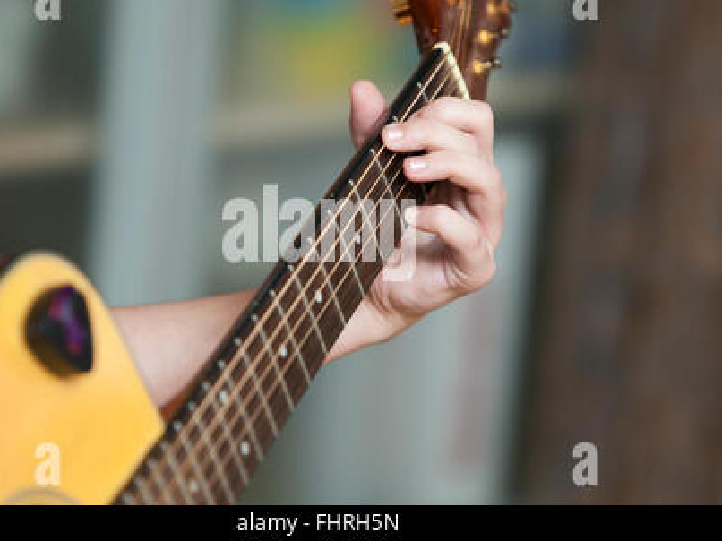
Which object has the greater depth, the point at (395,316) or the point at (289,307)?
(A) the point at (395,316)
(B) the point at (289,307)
(A) the point at (395,316)
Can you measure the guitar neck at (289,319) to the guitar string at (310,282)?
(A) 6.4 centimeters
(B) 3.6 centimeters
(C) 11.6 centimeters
(B) 3.6 centimeters
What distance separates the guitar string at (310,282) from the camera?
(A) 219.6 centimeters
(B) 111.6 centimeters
(B) 111.6 centimeters
